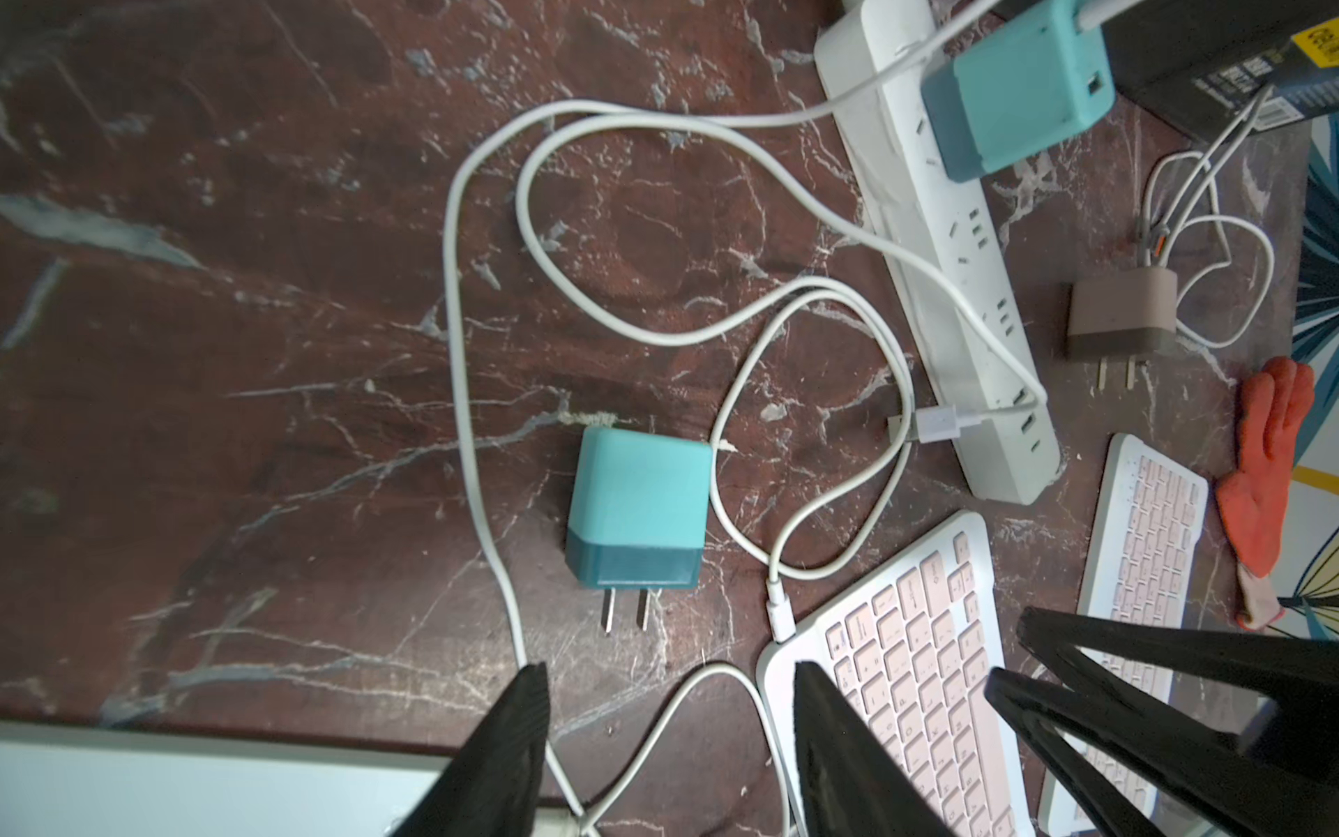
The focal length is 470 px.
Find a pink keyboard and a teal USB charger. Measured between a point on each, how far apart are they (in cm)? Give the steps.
Pink keyboard: pixel (904, 640), depth ≈ 22.8 cm
Teal USB charger: pixel (644, 478), depth ≈ 14.2 cm
Difference across the image ≈ 14.9 cm
Depth difference = 22.8 - 14.2 = 8.6 cm
Total distance = sqrt(difference across the image^2 + depth difference^2) = sqrt(14.9^2 + 8.6^2) = 17.2 cm
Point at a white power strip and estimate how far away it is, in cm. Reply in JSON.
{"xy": [927, 210], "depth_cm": 19.1}
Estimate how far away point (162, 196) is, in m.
0.113
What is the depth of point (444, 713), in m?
0.146
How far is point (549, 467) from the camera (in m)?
0.156
